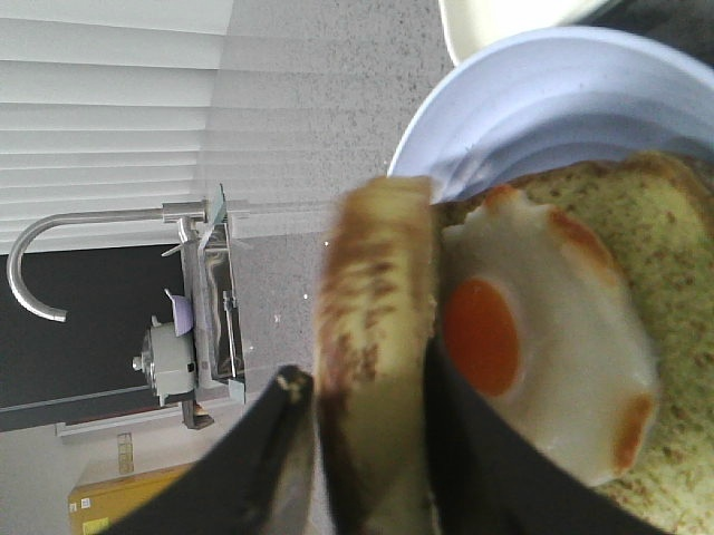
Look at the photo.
Forward gap along the gripper's pointing direction between gripper tips and the egg? Answer in a sentence. -> Along the gripper's pointing direction, the egg lies ahead of the fingertips by 0.039m.
Need depth of the bread from the camera. Answer in a sentence. -> In this image, the depth of the bread is roughly 0.106m.
Relative to the hand, does the egg fall on the left or right? Answer in a sentence. -> With respect to the fingers, the egg is located on the right.
